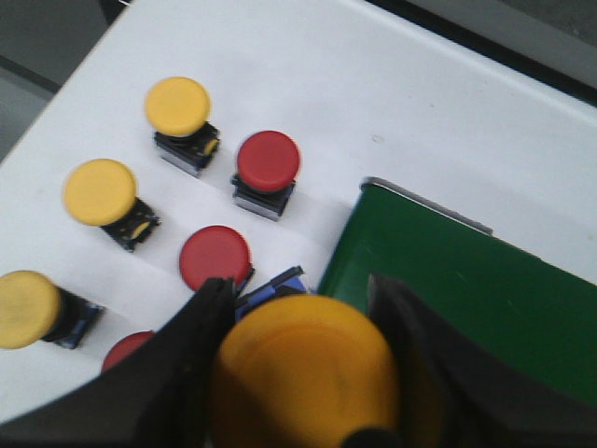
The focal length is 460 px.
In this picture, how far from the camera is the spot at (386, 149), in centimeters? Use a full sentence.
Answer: Measured from the camera, the spot at (386, 149) is 35.8 cm away.
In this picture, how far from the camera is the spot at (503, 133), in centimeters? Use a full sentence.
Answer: Measured from the camera, the spot at (503, 133) is 37.4 cm away.
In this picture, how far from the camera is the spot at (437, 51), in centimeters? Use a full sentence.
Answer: Measured from the camera, the spot at (437, 51) is 39.3 cm away.
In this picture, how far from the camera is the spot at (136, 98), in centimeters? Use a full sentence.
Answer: Measured from the camera, the spot at (136, 98) is 35.0 cm away.
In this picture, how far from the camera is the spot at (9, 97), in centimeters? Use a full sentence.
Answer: Measured from the camera, the spot at (9, 97) is 112.7 cm away.
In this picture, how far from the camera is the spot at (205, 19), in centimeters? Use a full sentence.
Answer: Measured from the camera, the spot at (205, 19) is 37.9 cm away.
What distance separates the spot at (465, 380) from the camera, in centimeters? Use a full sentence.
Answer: The spot at (465, 380) lies at roughly 7.3 cm from the camera.
